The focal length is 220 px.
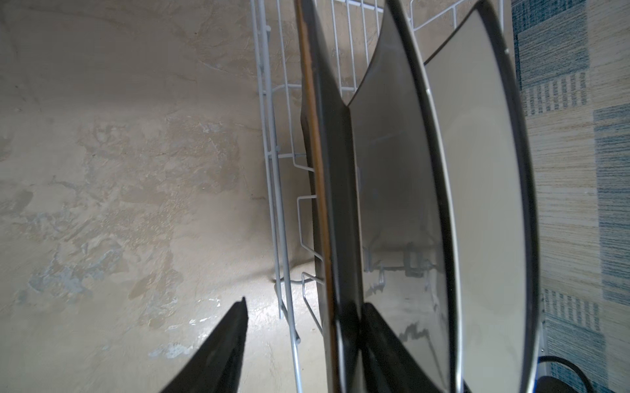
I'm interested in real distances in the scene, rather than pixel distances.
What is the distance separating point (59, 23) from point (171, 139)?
12.7 cm

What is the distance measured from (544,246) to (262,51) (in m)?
0.810

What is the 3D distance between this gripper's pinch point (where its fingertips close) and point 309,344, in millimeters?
255

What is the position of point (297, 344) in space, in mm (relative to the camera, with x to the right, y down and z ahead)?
(-7, 192, 292)

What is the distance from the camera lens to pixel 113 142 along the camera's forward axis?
0.214 m

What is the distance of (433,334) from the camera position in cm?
8.6

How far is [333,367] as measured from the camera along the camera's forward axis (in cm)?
7.9

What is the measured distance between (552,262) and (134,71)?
36.73 inches

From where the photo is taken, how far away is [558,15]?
0.498 metres

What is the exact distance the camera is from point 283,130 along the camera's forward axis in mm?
285

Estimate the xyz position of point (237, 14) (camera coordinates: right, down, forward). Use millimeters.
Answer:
(-77, -195, 261)

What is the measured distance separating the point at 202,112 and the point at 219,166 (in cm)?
5.8

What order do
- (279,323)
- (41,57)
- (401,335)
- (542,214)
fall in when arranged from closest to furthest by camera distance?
(401,335) → (41,57) → (279,323) → (542,214)

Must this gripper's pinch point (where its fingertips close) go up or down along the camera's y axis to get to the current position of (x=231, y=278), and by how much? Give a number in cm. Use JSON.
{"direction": "down", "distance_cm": 4.7}

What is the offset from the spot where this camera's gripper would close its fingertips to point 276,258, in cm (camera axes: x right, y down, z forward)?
(-3.3, 3.1, 18.8)

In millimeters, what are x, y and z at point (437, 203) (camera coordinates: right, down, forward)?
(47, 4, 77)

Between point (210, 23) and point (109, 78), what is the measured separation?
0.118m

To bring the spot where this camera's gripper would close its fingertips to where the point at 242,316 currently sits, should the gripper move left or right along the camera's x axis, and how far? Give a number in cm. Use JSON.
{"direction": "left", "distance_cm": 2.3}

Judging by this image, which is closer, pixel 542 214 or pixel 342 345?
pixel 342 345

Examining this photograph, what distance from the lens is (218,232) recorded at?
0.253 metres

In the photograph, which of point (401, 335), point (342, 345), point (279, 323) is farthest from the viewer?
point (279, 323)

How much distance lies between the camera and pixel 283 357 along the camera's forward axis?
28.7 cm

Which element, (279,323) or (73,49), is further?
(279,323)

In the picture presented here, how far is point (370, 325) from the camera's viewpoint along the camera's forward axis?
8.5cm

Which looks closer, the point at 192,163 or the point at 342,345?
the point at 342,345

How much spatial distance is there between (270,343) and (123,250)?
0.197 meters

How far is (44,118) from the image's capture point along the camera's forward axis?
0.638 feet
